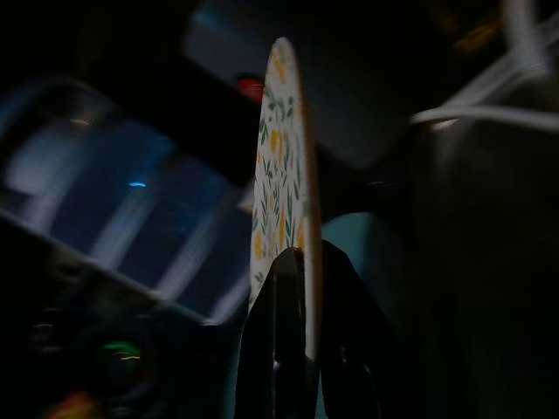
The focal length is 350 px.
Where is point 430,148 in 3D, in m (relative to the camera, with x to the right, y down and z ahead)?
(0.156, -0.057, 0.362)

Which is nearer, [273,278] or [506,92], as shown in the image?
[273,278]

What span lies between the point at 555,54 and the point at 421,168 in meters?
0.14

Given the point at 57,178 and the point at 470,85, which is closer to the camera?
the point at 470,85

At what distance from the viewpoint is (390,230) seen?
0.31 m

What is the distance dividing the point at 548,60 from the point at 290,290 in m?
0.35

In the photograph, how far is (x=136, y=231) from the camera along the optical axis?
0.51 metres

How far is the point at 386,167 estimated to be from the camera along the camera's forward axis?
378 millimetres

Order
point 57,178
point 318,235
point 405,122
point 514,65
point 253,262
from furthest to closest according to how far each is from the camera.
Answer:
point 57,178
point 405,122
point 514,65
point 253,262
point 318,235

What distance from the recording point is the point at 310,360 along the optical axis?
6.5cm

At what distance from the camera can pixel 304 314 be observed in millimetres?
70

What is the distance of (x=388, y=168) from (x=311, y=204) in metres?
0.32

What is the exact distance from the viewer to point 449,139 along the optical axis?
35.3 cm

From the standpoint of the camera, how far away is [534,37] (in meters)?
0.30

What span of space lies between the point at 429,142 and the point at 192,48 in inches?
10.11

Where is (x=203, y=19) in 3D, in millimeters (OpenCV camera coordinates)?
(-71, -172, 329)

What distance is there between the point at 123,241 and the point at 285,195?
0.41m

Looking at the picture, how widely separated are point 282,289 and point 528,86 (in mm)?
351

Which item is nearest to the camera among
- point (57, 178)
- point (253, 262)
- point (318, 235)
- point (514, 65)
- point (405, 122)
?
point (318, 235)

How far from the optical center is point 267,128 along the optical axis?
0.19m

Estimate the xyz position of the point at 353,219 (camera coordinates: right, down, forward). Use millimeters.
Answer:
(75, 15, 354)

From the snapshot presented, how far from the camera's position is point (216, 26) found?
1.091 ft

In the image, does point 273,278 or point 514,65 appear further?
point 514,65
